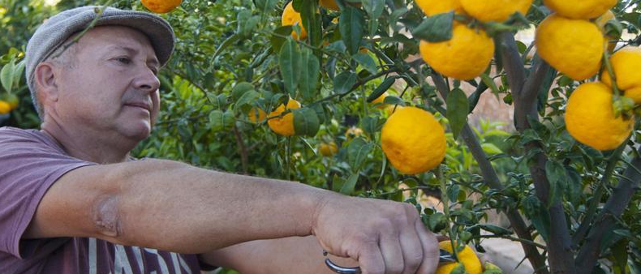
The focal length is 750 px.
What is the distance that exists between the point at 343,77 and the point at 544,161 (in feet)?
1.15

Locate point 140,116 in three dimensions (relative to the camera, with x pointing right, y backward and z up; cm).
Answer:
(-41, -169, 5)

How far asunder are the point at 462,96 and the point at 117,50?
3.17ft

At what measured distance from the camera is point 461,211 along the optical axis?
43.1 inches

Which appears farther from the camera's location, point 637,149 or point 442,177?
point 637,149

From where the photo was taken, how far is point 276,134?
5.17ft

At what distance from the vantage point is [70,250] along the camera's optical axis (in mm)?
1483

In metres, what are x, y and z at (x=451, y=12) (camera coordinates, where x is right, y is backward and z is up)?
(0.13, -0.77, 0.13)

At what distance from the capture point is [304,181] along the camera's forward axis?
2.60 metres

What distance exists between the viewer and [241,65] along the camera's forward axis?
231 centimetres

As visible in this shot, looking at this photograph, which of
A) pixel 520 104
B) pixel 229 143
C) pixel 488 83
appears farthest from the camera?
pixel 229 143

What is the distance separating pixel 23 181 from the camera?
4.13 feet

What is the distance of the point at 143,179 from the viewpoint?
1.09 m

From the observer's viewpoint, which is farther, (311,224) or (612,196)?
(612,196)

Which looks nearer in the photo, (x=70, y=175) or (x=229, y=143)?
(x=70, y=175)

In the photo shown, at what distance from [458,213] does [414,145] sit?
0.43 ft

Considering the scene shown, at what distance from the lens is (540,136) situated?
1129mm

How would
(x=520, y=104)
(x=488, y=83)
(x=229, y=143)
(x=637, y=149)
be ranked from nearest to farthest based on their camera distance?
(x=488, y=83) < (x=520, y=104) < (x=637, y=149) < (x=229, y=143)

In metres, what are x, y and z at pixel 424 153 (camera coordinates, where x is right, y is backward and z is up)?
(0.14, -1.01, -0.02)

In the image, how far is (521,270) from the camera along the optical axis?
4022 millimetres

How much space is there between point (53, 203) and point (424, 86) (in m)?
0.61

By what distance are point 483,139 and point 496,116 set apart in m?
1.71

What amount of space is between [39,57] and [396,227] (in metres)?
1.09
